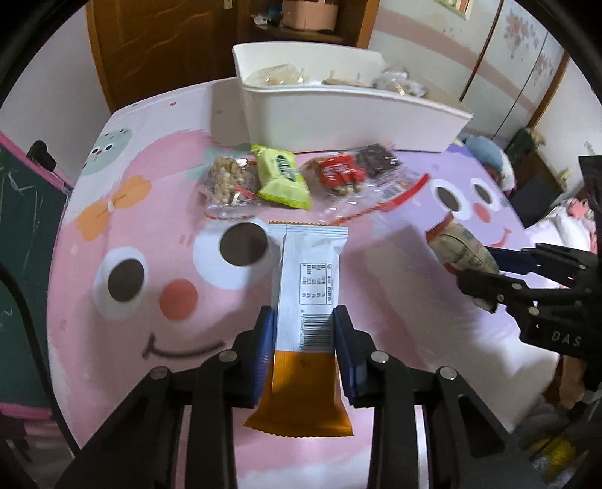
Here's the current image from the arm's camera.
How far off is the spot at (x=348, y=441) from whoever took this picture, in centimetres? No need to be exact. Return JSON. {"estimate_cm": 12}
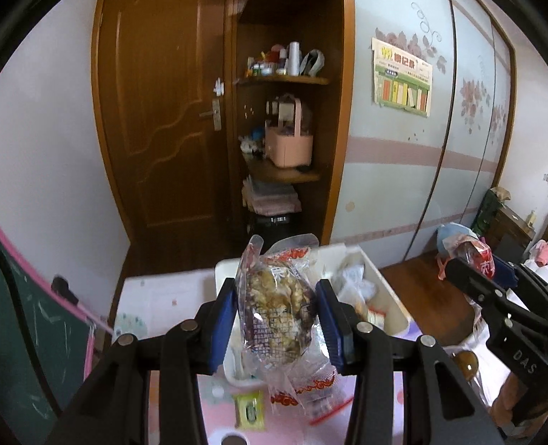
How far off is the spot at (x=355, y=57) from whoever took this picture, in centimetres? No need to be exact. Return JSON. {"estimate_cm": 61}
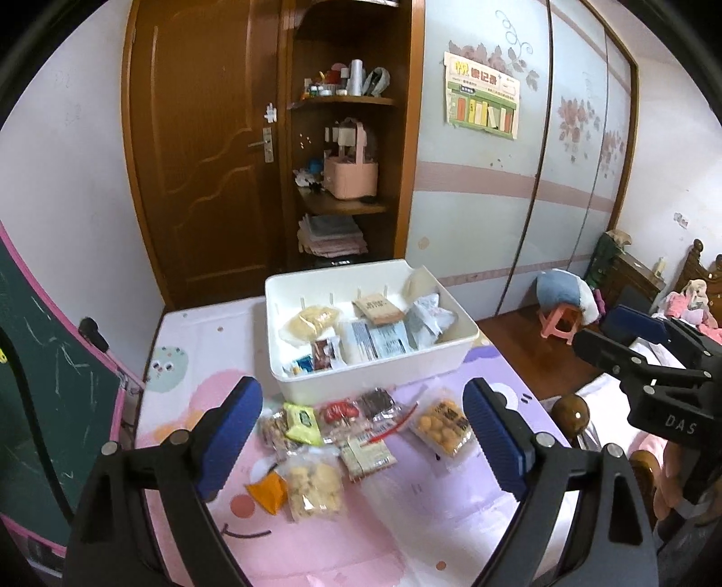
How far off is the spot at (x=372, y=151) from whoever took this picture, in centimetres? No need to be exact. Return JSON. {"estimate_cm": 97}
